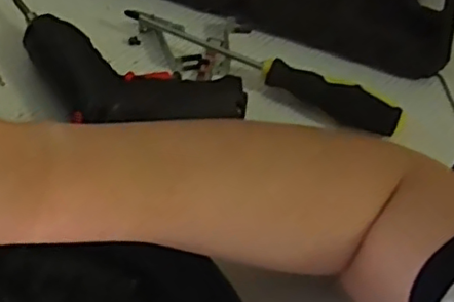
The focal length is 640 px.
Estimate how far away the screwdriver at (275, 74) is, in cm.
48.9
